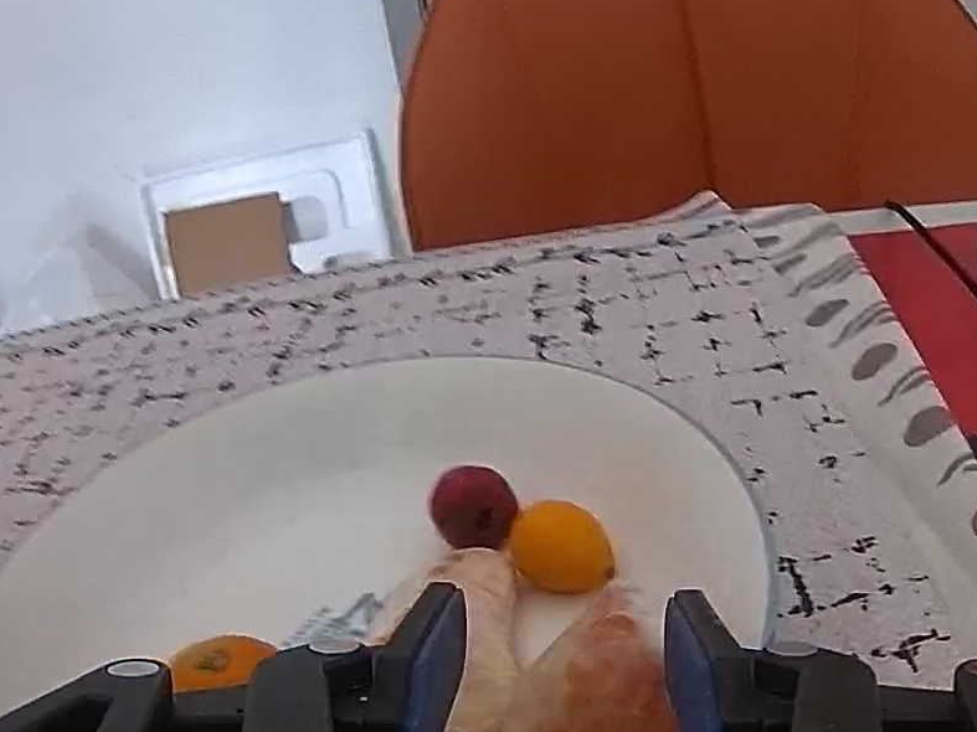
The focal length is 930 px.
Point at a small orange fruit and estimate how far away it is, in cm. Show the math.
Pixel: (558, 542)
Edges: (508, 547), (611, 547)
Size in pixels = 611 - 508 = 103 px
True size ≈ 2.6 cm
Depth = focal length × true size / size in pixels = 930 × 2.6 / 103 = 23.5 cm
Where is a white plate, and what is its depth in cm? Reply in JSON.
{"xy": [274, 509], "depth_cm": 27.4}
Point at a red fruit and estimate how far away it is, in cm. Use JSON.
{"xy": [474, 509], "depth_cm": 24.9}
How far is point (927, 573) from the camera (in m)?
0.22
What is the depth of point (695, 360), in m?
0.34
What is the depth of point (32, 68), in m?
1.53
